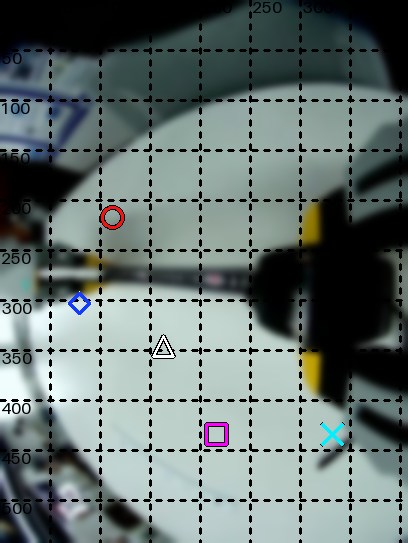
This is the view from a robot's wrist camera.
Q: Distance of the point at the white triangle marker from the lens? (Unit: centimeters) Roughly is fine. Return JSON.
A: {"result_cm": 23}
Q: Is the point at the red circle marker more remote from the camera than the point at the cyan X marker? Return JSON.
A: {"result": true}
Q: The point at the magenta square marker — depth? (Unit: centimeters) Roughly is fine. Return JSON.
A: {"result_cm": 17}
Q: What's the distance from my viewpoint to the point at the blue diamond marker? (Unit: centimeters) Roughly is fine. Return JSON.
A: {"result_cm": 39}
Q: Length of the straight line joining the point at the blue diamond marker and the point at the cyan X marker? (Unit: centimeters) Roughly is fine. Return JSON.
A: {"result_cm": 49}
